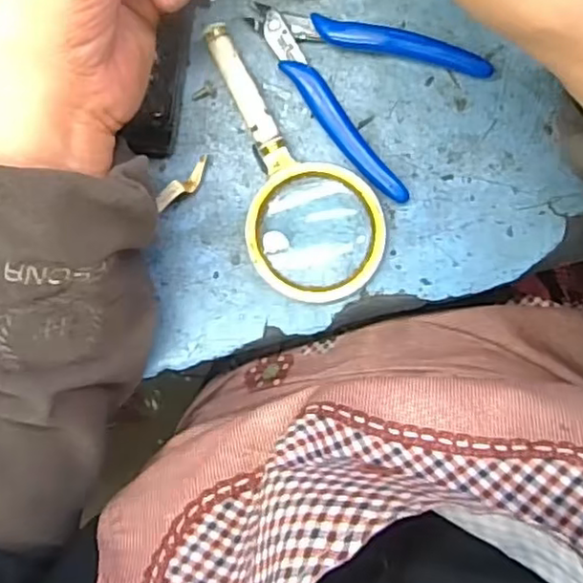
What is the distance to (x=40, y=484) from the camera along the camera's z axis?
1.008ft

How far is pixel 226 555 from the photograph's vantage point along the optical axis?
0.861 ft

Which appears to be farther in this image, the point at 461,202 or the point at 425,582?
the point at 461,202

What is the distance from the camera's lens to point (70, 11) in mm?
221

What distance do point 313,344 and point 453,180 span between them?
0.402ft

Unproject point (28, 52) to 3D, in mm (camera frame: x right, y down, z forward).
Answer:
(-97, -88, 225)

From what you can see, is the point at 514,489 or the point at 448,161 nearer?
the point at 514,489

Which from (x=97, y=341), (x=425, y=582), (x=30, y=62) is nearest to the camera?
(x=30, y=62)

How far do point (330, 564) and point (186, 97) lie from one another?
0.234m

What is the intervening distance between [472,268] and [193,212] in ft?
0.473

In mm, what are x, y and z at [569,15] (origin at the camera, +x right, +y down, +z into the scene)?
(90, -90, 205)

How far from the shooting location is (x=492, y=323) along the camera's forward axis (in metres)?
0.376

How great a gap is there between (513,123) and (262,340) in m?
0.168

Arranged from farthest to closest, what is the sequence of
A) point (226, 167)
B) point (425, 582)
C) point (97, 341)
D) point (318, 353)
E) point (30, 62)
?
point (318, 353), point (226, 167), point (97, 341), point (425, 582), point (30, 62)

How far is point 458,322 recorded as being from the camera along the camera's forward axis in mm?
376

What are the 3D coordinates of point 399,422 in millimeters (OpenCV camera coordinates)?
(45, 53, 289)

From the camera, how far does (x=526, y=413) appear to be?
288 millimetres

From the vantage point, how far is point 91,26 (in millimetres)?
229

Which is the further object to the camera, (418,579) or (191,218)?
(191,218)

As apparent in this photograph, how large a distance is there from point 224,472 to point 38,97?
17.4 cm

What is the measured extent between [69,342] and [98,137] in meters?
0.091

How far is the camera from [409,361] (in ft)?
1.182

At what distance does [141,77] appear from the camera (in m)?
0.269
